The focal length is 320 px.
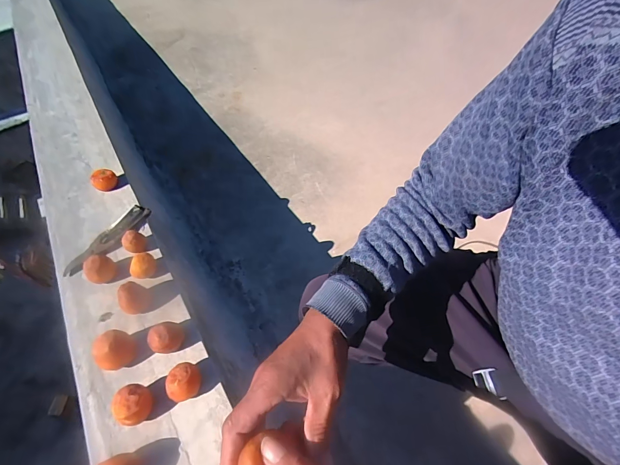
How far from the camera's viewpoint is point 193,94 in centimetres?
161.8

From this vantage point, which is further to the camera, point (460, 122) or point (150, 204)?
point (150, 204)

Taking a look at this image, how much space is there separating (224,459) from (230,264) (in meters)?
0.752

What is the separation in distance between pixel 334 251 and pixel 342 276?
24.99 inches

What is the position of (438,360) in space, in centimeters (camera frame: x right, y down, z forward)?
(18.8, 18.7, 47.2)

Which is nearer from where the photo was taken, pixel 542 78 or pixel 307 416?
pixel 542 78

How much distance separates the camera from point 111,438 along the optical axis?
0.448 meters

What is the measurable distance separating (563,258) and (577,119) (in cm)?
10.6

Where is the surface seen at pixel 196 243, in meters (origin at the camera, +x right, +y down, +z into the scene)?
(-0.362, 0.037, 1.034)

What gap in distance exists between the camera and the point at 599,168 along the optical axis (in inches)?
8.57

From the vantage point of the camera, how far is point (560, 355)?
28.6 cm

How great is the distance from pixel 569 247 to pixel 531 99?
11.6cm

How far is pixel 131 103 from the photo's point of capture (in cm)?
158.5

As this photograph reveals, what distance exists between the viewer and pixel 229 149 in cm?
135.8

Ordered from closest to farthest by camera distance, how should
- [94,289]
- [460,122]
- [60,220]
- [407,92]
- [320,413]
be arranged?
[320,413] < [460,122] < [94,289] < [60,220] < [407,92]

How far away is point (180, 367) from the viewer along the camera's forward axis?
47.6cm

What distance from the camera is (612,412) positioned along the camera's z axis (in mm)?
246

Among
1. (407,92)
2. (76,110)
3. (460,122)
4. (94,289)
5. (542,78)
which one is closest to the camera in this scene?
(542,78)

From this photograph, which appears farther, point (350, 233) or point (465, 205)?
point (350, 233)

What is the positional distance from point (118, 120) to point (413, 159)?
4.009ft

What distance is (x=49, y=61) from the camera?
1171 millimetres

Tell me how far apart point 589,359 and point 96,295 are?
70.3 centimetres

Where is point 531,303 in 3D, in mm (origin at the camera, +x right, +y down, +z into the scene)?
(205, 66, 299)
